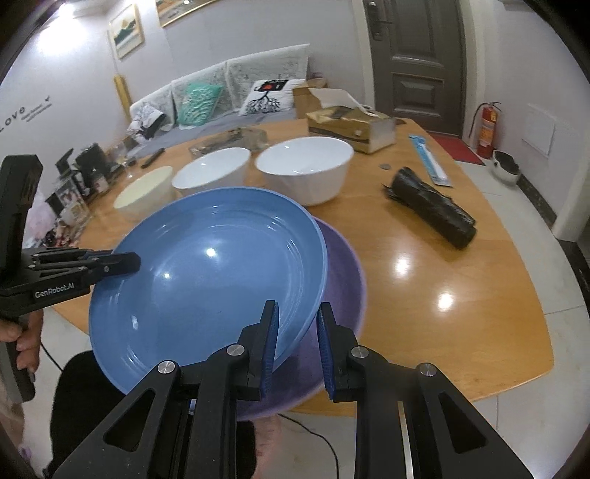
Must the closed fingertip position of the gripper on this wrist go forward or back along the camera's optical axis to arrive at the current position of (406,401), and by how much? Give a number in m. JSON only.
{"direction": "back", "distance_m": 0.070}

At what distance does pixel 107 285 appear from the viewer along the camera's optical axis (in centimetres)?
15.0

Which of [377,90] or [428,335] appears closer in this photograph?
[428,335]

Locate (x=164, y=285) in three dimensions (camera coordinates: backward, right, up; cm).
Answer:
(-17.9, -11.6, -3.0)

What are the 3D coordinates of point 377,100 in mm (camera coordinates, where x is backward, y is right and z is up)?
(-1559, 718, 1303)

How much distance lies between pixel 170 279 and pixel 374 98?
1877mm

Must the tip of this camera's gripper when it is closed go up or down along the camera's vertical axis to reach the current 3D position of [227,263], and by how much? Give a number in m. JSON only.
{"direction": "up", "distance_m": 0.026}

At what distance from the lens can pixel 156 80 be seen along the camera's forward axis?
141.3 centimetres

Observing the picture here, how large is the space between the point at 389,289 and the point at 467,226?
107 millimetres

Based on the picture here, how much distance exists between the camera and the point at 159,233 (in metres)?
0.200

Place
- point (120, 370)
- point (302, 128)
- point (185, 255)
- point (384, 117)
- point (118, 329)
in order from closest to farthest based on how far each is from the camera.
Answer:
point (120, 370)
point (118, 329)
point (185, 255)
point (384, 117)
point (302, 128)

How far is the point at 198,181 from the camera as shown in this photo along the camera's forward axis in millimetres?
330

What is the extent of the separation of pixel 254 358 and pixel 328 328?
3.6cm

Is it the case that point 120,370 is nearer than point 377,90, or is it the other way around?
point 120,370

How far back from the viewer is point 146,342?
139 mm

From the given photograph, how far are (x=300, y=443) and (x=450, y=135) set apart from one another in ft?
8.089

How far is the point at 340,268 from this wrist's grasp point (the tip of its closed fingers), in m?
0.067

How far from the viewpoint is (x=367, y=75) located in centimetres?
127.7

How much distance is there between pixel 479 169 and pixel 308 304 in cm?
179.8

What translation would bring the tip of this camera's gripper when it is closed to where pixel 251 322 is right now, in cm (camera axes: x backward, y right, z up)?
(-1.7, -3.0, -1.2)

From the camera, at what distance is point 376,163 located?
347 millimetres

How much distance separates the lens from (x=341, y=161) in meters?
0.271

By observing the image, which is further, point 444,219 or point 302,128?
point 302,128

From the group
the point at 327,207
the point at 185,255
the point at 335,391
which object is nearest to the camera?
the point at 335,391

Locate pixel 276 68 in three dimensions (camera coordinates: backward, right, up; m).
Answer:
(-1.245, -0.125, 1.314)

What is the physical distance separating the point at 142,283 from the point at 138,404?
0.517 ft

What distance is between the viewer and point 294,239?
17.5cm
